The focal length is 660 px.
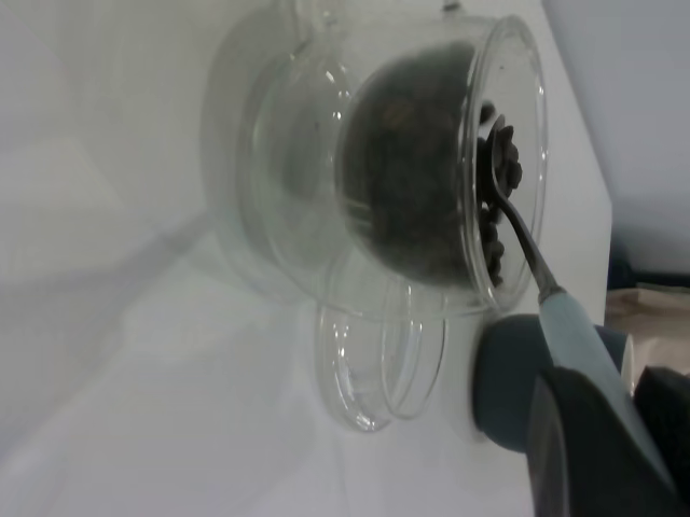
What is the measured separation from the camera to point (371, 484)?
0.319 m

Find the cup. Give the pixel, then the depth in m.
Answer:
(323, 162), 0.262 m

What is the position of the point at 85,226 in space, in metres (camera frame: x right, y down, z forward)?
(-0.068, -0.010, 0.169)

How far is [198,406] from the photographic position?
0.210m

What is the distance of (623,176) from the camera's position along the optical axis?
87.0cm

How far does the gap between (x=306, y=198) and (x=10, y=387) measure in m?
0.131

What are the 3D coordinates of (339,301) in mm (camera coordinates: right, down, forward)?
(-6, 15, 282)

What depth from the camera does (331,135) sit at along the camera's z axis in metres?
0.262

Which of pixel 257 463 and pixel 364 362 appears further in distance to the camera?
pixel 364 362

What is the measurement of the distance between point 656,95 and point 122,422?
25.78 inches

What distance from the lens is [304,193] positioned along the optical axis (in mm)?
254

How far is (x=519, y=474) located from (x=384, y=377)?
0.948 ft

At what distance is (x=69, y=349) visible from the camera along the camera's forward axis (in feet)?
0.549

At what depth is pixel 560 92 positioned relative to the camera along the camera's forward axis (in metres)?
0.628

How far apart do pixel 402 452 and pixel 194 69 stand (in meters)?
0.230

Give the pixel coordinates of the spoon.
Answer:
(570, 330)

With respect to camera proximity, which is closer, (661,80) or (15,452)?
(15,452)

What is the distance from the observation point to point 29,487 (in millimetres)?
160

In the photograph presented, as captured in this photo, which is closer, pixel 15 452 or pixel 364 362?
pixel 15 452
